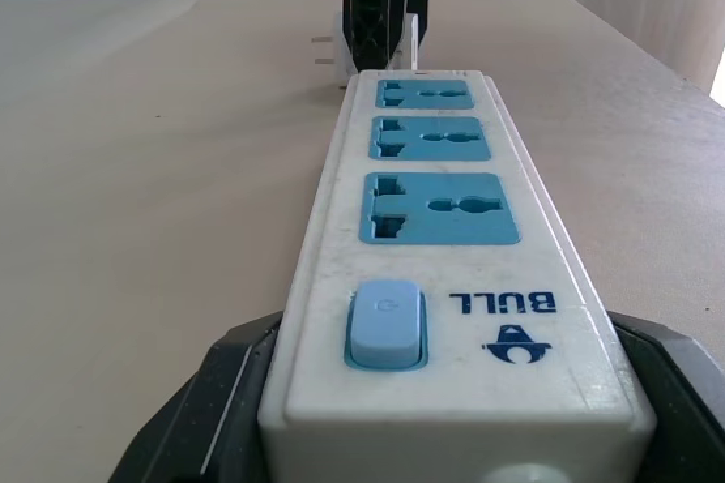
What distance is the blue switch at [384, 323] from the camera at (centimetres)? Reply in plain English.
The blue switch at [384, 323] lies at roughly 8.2cm from the camera.
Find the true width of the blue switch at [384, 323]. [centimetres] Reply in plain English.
The width of the blue switch at [384, 323] is 1.3cm.
